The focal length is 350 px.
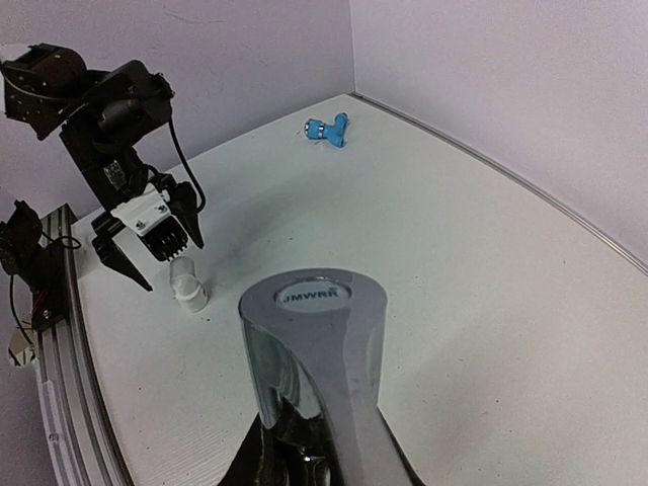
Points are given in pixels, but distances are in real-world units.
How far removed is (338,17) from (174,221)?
67.7cm

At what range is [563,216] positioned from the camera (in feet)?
1.543

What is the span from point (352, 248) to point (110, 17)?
1.871 ft

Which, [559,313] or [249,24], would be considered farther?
[249,24]

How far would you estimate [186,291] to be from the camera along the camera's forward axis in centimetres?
40.3

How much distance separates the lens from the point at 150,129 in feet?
0.894

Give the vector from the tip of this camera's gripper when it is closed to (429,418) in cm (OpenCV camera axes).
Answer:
(11.1, 12.5, 21.5)

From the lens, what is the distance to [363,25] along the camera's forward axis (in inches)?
27.68

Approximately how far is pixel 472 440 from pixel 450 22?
25.55 inches

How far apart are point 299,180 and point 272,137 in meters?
0.176

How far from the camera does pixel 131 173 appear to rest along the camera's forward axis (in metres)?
0.297

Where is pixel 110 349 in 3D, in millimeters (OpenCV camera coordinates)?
(-274, 141, 395)

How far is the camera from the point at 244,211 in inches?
21.69

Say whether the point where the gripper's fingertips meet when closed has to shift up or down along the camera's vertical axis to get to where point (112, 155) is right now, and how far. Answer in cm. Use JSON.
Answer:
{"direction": "up", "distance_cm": 13.2}

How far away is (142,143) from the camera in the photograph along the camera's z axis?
0.620 m

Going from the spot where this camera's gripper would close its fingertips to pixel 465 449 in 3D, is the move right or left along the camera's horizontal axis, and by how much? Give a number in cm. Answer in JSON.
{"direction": "right", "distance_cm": 14.3}

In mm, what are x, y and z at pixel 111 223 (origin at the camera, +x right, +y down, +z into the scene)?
(-209, -21, 314)

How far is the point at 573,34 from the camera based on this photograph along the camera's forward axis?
1.139ft

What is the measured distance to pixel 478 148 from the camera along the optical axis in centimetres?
62.8

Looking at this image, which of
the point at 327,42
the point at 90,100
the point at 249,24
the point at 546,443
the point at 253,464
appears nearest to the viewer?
the point at 253,464

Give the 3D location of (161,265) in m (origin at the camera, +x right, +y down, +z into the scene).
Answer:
(-0.233, 0.033, 0.489)

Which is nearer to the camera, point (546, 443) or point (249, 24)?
point (546, 443)

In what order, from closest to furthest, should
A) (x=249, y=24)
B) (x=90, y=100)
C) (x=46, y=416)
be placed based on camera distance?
(x=90, y=100) < (x=46, y=416) < (x=249, y=24)

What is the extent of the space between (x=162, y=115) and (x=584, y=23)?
55.4 centimetres

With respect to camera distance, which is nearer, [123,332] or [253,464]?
[253,464]

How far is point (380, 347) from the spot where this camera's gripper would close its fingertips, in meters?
0.281

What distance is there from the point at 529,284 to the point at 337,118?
18.83 inches
